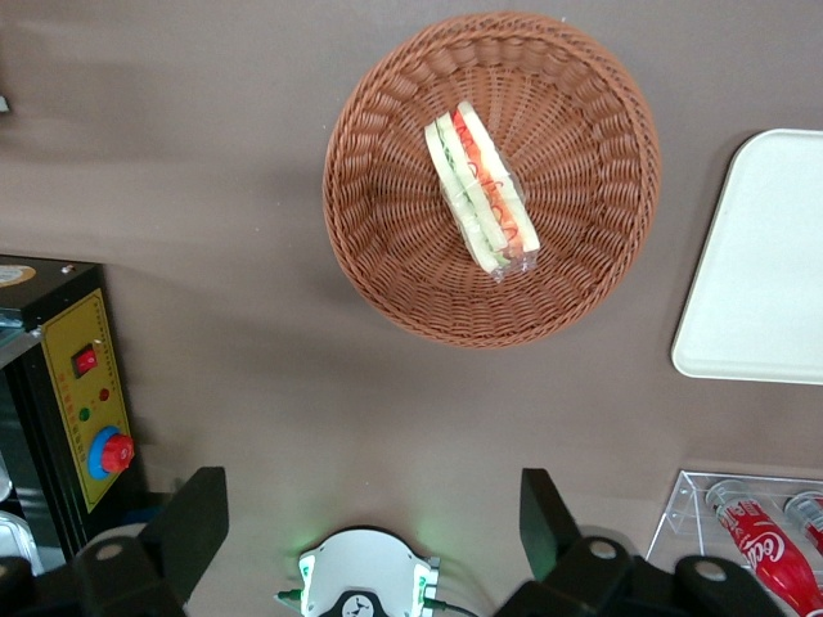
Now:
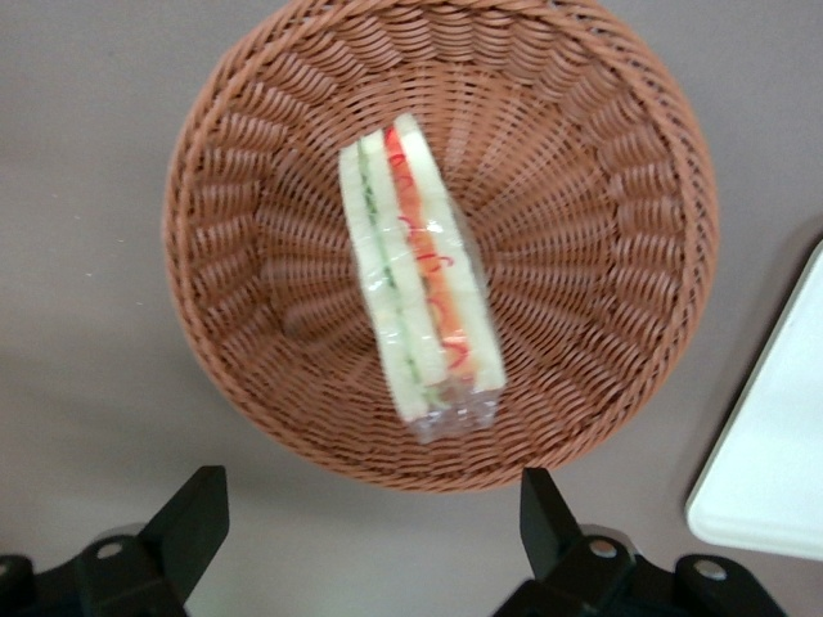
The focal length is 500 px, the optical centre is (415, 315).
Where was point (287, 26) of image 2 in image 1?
[397, 59]
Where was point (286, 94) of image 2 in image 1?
[390, 97]
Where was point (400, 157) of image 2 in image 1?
[463, 127]
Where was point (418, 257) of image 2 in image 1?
[482, 184]
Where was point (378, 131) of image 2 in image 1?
[447, 113]
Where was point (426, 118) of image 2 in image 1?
[474, 103]
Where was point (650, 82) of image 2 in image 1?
[607, 68]
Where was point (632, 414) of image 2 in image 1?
[620, 278]
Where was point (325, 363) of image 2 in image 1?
[417, 271]
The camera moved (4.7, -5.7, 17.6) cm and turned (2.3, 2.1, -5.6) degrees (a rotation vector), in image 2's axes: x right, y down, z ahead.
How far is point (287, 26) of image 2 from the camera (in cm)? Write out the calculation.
Same point in image 1: (397, 59)
Lens distortion: small
With the camera's turn undone = (397, 59) rotated by (-2.3, -2.1, 5.6) degrees = (403, 82)
Parallax in x = 403 - 287 = 116 px
Pixels from centre = 403 - 415 = -12 px
Depth = (focal length * move right - pixels from centre * move ahead) / parallax = (500 * 4.7 - (-12) * 17.6) / 116 = (2350 - (-211.2)) / 116 = 2561.2 / 116 = 22.1 cm
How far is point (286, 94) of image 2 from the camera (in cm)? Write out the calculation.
Same point in image 1: (390, 97)
Lens distortion: small
With the camera's turn undone = (390, 97) rotated by (-2.3, -2.1, 5.6) degrees = (392, 118)
Parallax in x = 392 - 286 = 106 px
Pixels from centre = 392 - 415 = -23 px
Depth = (focal length * move right - pixels from centre * move ahead) / parallax = (500 * 4.7 - (-23) * 17.6) / 106 = (2350 - (-404.8)) / 106 = 2754.8 / 106 = 26.0 cm
